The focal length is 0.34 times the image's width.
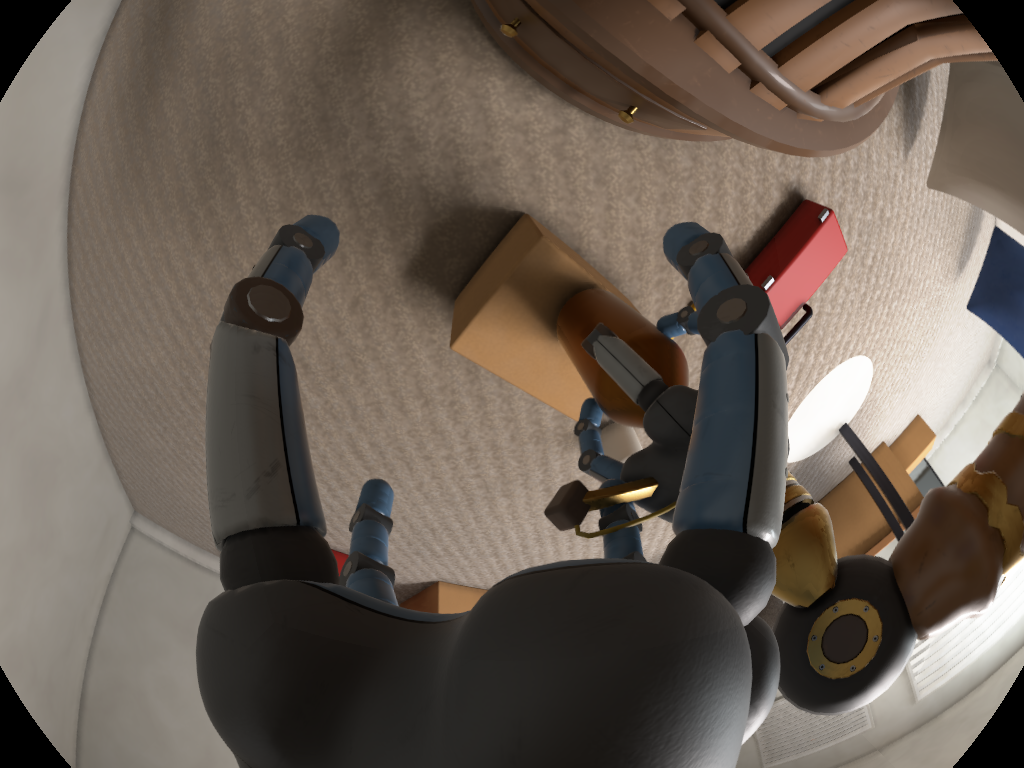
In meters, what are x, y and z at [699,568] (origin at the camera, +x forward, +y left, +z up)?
(0.046, -0.031, -0.030)

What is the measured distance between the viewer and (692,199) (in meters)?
0.510

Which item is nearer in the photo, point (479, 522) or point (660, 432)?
point (660, 432)

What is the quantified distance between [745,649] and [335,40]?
0.677m

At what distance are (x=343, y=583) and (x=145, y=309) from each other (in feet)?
2.990

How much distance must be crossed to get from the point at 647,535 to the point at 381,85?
159.1 cm

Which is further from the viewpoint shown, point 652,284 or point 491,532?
point 491,532

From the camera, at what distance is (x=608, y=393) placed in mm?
307

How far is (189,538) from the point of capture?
3.904ft

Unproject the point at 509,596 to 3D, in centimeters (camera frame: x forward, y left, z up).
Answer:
(3.2, 0.0, -2.2)

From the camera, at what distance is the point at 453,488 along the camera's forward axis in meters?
0.942

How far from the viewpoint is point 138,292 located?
1.534 feet

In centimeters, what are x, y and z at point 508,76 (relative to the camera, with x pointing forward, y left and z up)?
(37.8, 0.5, 45.1)

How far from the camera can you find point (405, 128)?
0.414 m

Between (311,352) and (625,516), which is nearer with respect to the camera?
(625,516)

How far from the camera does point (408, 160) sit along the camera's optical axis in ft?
1.467

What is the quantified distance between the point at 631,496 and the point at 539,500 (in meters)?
0.869

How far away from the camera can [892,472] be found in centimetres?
112.0

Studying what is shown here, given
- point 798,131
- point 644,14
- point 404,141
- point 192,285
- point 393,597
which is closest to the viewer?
point 393,597

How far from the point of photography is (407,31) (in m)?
0.312

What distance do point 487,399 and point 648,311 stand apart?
0.381 metres

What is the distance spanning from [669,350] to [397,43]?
56.1 centimetres

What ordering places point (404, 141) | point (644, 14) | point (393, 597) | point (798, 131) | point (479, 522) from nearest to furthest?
point (393, 597), point (644, 14), point (798, 131), point (404, 141), point (479, 522)
